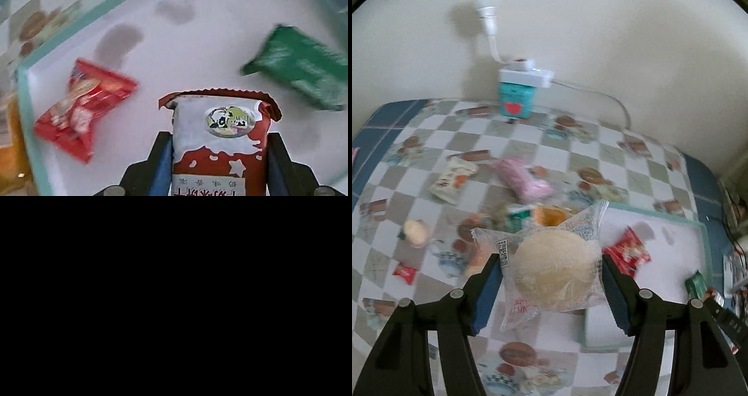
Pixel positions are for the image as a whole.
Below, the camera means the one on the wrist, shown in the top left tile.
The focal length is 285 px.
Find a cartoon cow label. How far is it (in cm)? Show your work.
Position in the image: (229, 121)
Opposite edges: (206, 121), (254, 121)
Apparent size = 254 - 206 = 48 px
True size ≈ 1.9 cm
Distance = focal length · true size / apparent size = 285 · 1.9 / 48 = 11.3 cm
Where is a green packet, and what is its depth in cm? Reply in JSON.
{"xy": [303, 74], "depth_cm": 19.3}
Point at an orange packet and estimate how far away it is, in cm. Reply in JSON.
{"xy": [5, 151], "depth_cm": 21.3}
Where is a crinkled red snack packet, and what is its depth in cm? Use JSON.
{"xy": [86, 109], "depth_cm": 20.9}
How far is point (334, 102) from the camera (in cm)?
18.1
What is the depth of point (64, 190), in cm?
22.3
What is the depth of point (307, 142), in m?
0.200
